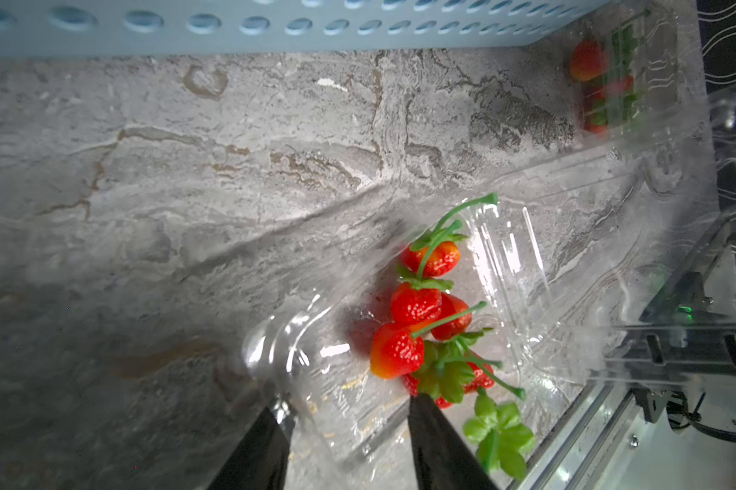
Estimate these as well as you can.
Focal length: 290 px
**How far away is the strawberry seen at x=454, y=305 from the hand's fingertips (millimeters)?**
66 millimeters

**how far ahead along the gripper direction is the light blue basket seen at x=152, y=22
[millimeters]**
40 millimeters

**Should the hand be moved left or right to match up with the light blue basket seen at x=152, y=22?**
Left

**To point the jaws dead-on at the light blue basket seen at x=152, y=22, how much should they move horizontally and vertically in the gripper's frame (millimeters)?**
58 millimeters to the left; 105 millimeters up

